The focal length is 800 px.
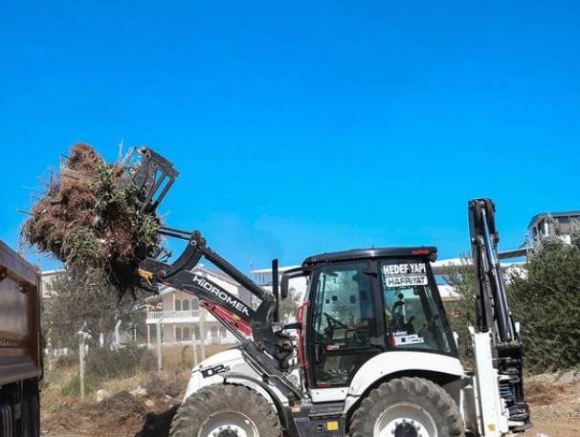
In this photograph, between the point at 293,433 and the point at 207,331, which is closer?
the point at 293,433

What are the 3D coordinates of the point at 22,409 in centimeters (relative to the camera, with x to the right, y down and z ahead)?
(-386, 277, 1126)

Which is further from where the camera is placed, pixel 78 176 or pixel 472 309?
pixel 472 309

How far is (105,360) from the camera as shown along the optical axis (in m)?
23.5

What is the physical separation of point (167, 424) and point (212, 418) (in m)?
4.70

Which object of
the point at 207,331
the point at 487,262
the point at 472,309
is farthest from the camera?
the point at 207,331

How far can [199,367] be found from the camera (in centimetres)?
979

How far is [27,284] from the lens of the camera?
1194 cm

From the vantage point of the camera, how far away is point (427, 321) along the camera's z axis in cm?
967

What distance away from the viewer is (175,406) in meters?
15.8

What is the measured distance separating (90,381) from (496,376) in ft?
49.3

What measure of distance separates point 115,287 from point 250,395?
2.55m

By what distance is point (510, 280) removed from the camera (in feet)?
75.4

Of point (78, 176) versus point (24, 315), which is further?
point (24, 315)

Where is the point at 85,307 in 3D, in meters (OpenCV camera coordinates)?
(-6.57, 2.87, 25.24)

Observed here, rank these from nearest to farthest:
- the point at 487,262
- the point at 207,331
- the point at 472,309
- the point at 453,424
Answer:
the point at 453,424, the point at 487,262, the point at 472,309, the point at 207,331

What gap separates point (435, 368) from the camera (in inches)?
370

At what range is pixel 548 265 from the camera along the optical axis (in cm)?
2191

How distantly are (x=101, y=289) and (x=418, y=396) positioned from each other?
454cm

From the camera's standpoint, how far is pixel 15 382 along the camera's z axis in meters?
10.9

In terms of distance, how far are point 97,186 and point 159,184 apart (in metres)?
0.83

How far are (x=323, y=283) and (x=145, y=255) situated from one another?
90.1 inches

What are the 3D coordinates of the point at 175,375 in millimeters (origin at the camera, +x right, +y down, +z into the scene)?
(-3140, 4308, 21672)
